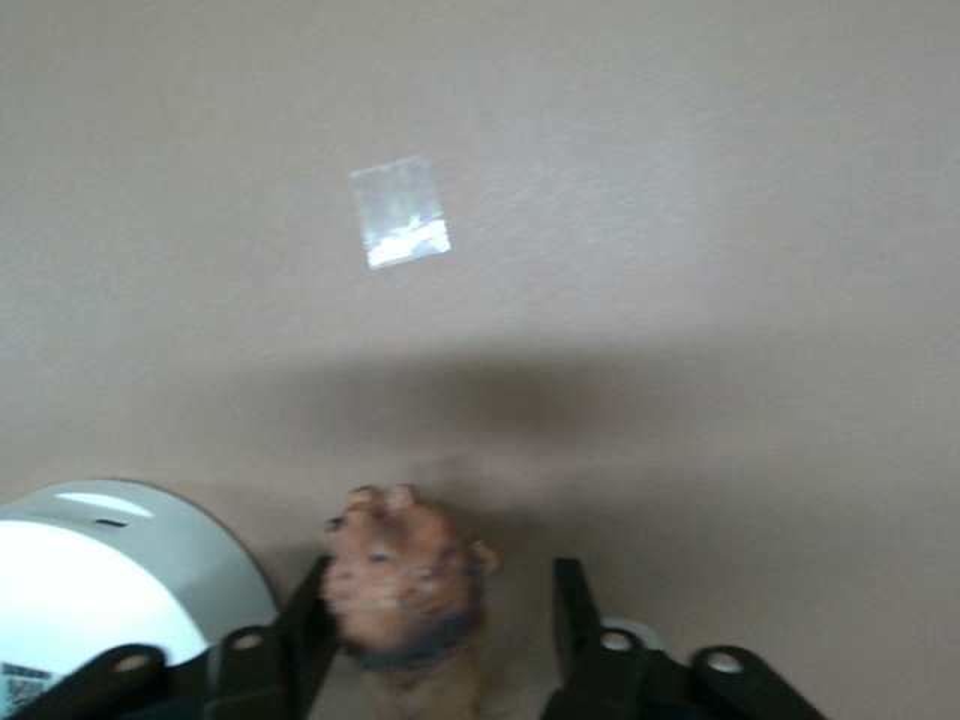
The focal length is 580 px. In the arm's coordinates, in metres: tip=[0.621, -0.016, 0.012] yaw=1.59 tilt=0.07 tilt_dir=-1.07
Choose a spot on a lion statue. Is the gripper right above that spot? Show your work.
Lion statue: pixel (407, 588)
Where the gripper would land: (448, 586)
Gap right in the picture ~ -0.003 m
Gap up in the picture ~ 0.019 m
Picture right, in the arm's axes = (cos(yaw), sin(yaw)) = (cos(1.59), sin(1.59)) = (-0.019, 1.000)
Picture up, in the arm's axes = (-sin(yaw), cos(yaw)) = (-1.000, -0.019)
Move = gap right * picture right + gap up * picture up = -0.003 * (-0.019, 1.000) + 0.019 * (-1.000, -0.019) = (-0.019, -0.003) m
Goal = tip + move = (0.621, -0.016) + (-0.019, -0.003) = (0.602, -0.019) m
Distance to move = sqrt((-0.019)**2 + (-0.003)**2) = 0.019 m
Lined up (within 0.02 m)? 0.019 < 0.02, so yes
